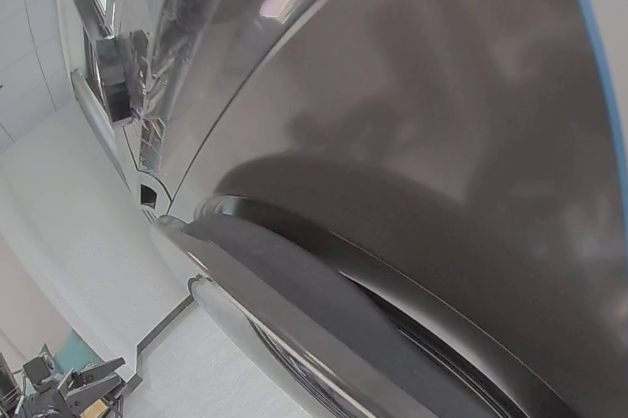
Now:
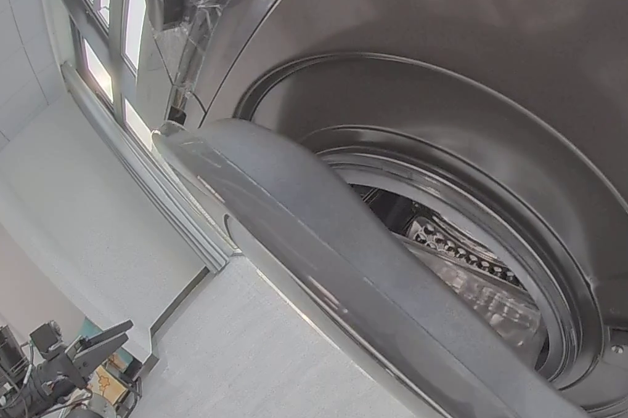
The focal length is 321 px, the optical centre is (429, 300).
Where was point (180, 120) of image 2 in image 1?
[149, 202]
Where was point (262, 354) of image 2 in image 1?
[244, 391]
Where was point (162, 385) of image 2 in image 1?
[144, 406]
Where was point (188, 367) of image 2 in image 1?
[171, 393]
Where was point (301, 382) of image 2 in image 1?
out of view
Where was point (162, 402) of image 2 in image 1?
out of view
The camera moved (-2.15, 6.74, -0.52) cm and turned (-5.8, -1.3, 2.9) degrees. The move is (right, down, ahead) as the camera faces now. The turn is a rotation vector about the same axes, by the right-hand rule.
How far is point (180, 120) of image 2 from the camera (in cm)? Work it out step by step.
Match in image 1: (149, 202)
Lens distortion: too large to triangulate
Estimated depth ≈ 24.8 cm
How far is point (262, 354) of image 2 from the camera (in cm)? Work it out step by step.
Match in image 1: (244, 391)
Lens distortion: too large to triangulate
Estimated depth ≈ 138.3 cm
